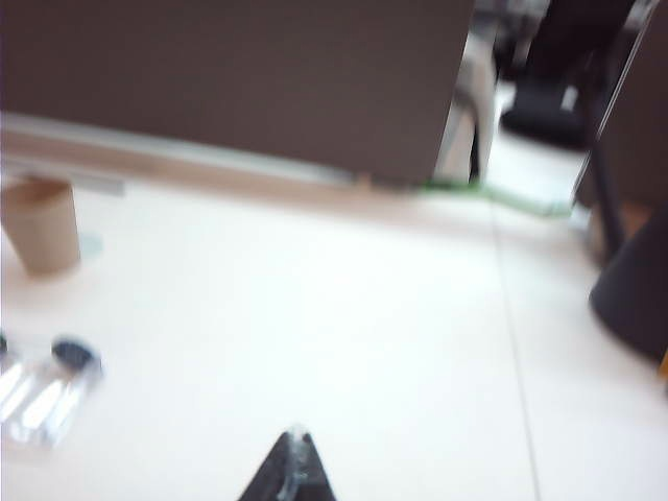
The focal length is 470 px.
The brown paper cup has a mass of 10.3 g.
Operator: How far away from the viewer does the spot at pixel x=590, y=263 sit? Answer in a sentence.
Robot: The spot at pixel x=590, y=263 lies at roughly 63.0 centimeters from the camera.
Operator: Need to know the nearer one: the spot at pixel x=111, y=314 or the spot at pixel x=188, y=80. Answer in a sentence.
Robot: The nearer to the camera, of the spot at pixel x=111, y=314 and the spot at pixel x=188, y=80, is the spot at pixel x=111, y=314.
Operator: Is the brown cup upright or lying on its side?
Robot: The brown cup is standing upright.
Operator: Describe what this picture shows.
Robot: A blurry view of a white tabletop with a brown cup and clear containers with dark tops on the left, a dark partition behind, and a dark gripper tip at the bottom edge.
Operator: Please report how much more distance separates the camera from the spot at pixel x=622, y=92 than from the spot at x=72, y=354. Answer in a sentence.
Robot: How much farther the spot at pixel x=622, y=92 is than the spot at x=72, y=354 from the camera: 21.0 centimeters.
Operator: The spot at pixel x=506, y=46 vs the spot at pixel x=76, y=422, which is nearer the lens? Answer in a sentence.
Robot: Between the spot at pixel x=506, y=46 and the spot at pixel x=76, y=422, the one more in the foreground is the spot at pixel x=76, y=422.
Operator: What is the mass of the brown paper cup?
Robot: 10.3 g
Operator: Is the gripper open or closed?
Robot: The gripper looks closed.
